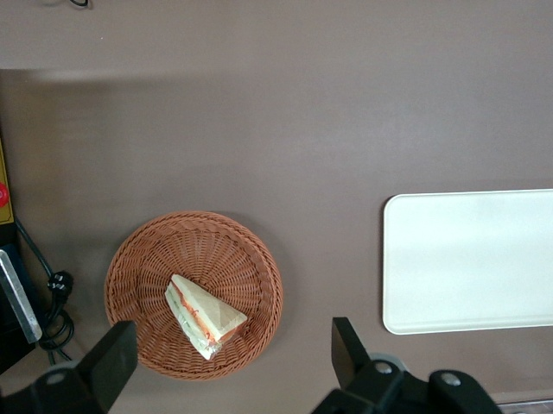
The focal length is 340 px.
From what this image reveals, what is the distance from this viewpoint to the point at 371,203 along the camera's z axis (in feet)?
1.99

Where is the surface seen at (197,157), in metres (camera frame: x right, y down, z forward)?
(-0.141, -0.094, 0.582)

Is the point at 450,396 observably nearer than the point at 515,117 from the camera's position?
Yes

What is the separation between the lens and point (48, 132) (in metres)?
0.57

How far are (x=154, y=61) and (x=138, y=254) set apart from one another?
12.92 inches

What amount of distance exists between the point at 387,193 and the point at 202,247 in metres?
0.34

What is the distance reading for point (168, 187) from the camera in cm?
58.6

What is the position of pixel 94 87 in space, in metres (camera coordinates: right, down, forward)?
(-0.311, -0.210, 0.562)

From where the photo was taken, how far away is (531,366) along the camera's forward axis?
25.78 inches

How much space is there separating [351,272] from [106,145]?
19.20 inches

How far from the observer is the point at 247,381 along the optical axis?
2.078 ft

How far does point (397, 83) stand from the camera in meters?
0.58

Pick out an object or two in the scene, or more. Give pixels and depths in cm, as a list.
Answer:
- sandwich (203, 316): 51.1 cm
- tray (471, 261): 62.5 cm
- basket (147, 260): 58.3 cm

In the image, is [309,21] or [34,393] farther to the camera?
[309,21]

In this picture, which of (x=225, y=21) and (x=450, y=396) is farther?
(x=225, y=21)

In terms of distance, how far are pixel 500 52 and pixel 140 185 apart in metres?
0.68

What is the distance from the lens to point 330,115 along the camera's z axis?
0.58 m
